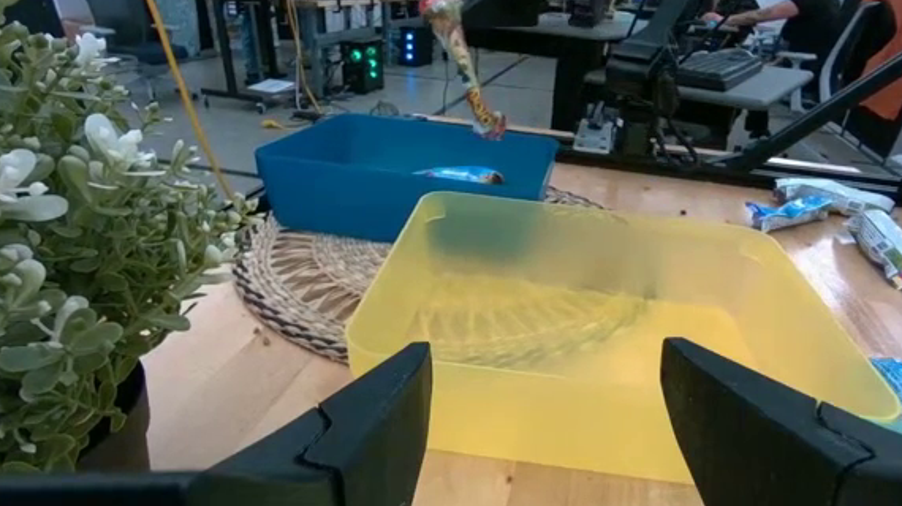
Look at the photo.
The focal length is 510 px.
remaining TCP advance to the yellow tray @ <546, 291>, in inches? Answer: ~11.1 in.
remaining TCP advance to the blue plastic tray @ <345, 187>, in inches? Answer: ~13.3 in.
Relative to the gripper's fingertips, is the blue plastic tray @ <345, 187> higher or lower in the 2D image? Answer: Higher.
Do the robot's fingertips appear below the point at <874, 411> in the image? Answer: No.
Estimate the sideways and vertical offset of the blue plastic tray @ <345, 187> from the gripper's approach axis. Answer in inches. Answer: Left by 5.5 in, down by 1.2 in.
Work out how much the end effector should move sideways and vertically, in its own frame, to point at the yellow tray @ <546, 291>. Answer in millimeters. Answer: Right by 29 mm, down by 105 mm.
